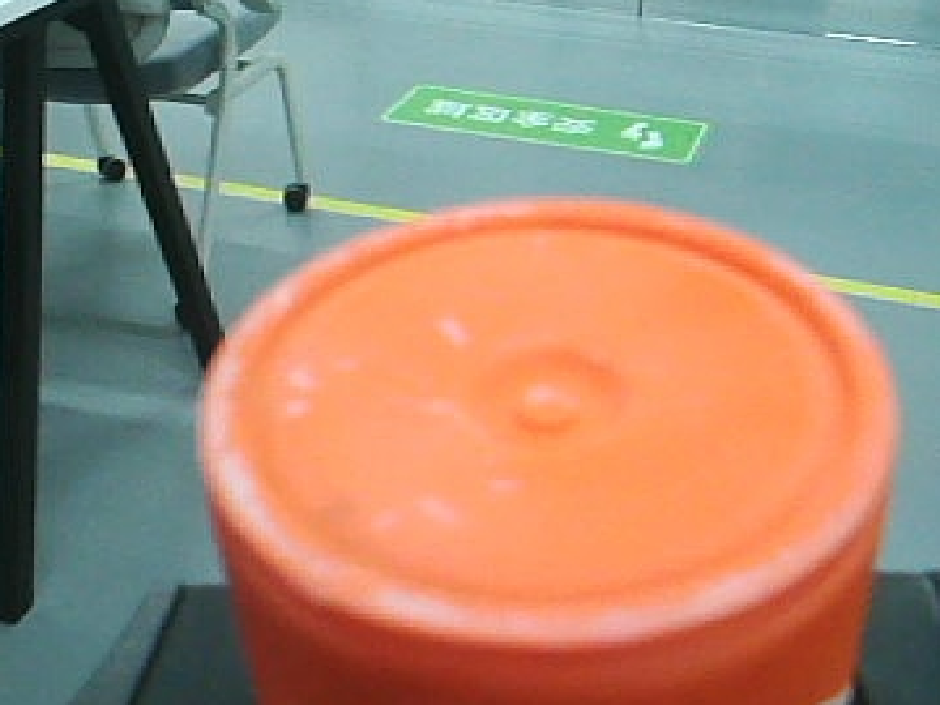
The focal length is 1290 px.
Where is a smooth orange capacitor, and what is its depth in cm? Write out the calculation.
Location: (554, 486)
Edges: (233, 590), (870, 590)
Apparent span = 870 - 233 = 637 px
Physical span: about 3.8 cm
Depth = focal length * physical span / apparent span = 1290 * 3.8 / 637 = 7.7 cm
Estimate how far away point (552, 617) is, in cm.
6.7
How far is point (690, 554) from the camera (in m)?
0.071
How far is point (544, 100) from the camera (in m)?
3.174
